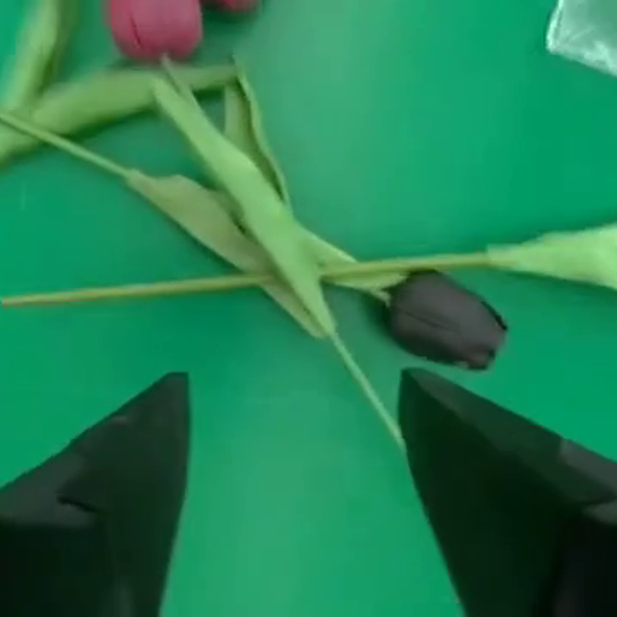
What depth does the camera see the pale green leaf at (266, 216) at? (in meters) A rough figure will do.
Approx. 0.21 meters.
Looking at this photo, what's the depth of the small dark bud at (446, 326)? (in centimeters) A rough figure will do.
Approx. 21 centimeters.
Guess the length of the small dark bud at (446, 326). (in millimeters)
Approx. 45 millimeters.
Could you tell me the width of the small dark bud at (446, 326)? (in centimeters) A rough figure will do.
Approx. 3 centimeters.
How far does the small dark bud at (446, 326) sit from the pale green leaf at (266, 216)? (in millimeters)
Approx. 81 millimeters.
